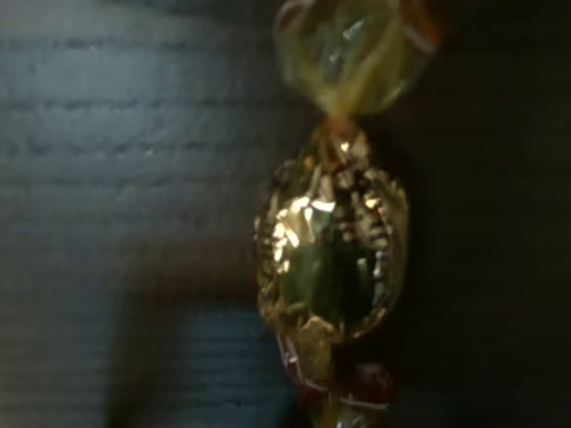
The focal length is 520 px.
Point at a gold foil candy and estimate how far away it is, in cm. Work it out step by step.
Position in the image: (356, 40)
Edge pixels: (279, 55), (431, 55)
Span in pixels = 431 - 279 = 152 px
Real span: about 2.0 cm
Distance = focal length * real span / span in pixels = 520 * 2.0 / 152 = 6.8 cm
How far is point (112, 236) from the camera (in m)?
0.080
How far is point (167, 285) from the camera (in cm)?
8.4
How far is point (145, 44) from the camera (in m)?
0.068
